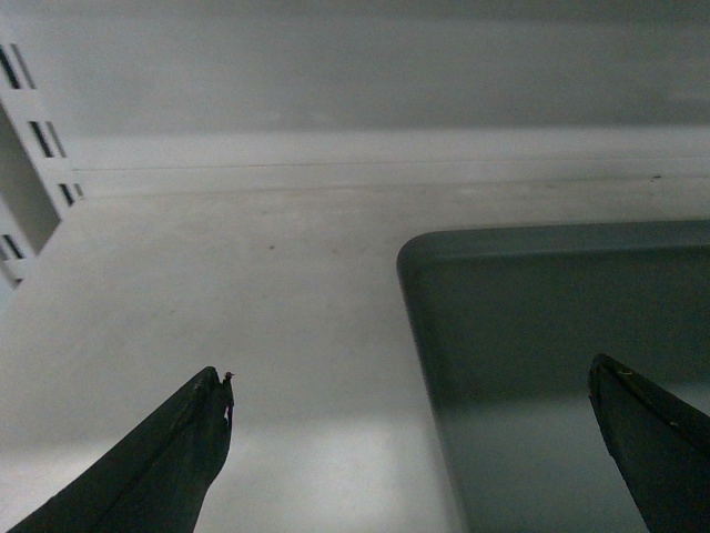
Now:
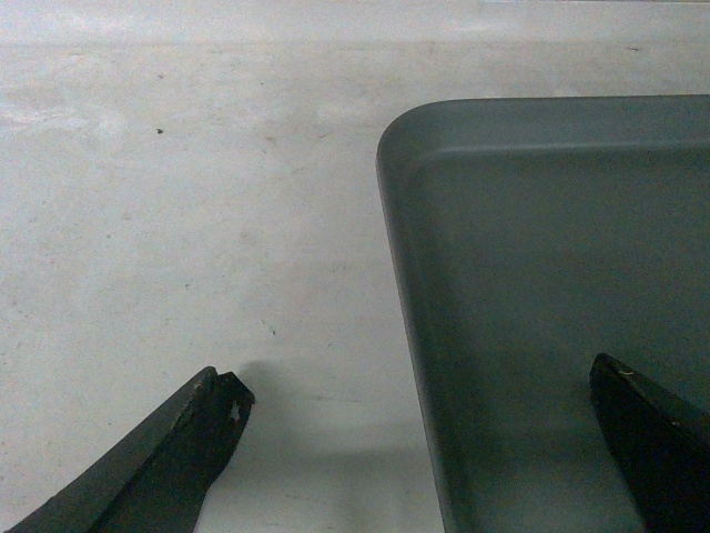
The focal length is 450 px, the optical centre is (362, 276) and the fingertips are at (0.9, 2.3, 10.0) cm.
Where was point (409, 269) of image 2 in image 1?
[416, 322]
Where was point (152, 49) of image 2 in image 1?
[254, 194]
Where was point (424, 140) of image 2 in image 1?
[421, 252]
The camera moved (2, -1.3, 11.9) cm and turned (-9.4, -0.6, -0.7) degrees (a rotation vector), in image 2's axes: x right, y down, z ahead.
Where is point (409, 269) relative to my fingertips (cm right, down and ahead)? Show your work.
In image 1: (416, 322)
Lens distortion: small
With the camera's turn undone = (416, 322) rotated by (9.4, 0.6, 0.7) degrees = (420, 249)
Shift in y = 249 - 269 = -20 px
Pixels from centre = 249 - 276 = -27 px
Depth = (focal length * move down - pixels from centre * move ahead) / shift = (450 * (-1.3) - (-27) * 11.9) / (-20) = (-585 - (-321.3)) / (-20) = -263.7 / (-20) = 13.2 cm
Right of the camera = (x - centre x) * depth / focal length = (409 - 362) * 13.2 / 450 = 1.4 cm
Down from the camera = (y - centre y) * depth / focal length = (269 - 276) * 13.2 / 450 = -0.2 cm
Offset = (right, down, depth) - fingertips = (1.4, -0.2, 13.2) - (0.9, 2.3, 10.0) = (0.5, -2.5, 3.2) cm
Would the fingertips close on that exact spot? no
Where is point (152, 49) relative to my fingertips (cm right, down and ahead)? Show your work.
In image 1: (254, 194)
Lens distortion: small
With the camera's turn undone = (254, 194) rotated by (9.4, 0.6, 0.7) degrees = (256, 114)
Shift in x = 256 - 152 = 104 px
Pixels from centre = 256 - 362 = -106 px
Depth = (focal length * move right - pixels from centre * move ahead) / shift = (450 * 2 - (-106) * 11.9) / 104 = (900 - (-1261.4)) / 104 = 2161.4 / 104 = 20.8 cm
Right of the camera = (x - centre x) * depth / focal length = (152 - 362) * 20.8 / 450 = -9.7 cm
Down from the camera = (y - centre y) * depth / focal length = (49 - 276) * 20.8 / 450 = -10.5 cm
Offset = (right, down, depth) - fingertips = (-9.7, -10.5, 20.8) - (0.9, 2.3, 10.0) = (-10.6, -12.8, 10.8) cm
Would the fingertips close on that exact spot? no
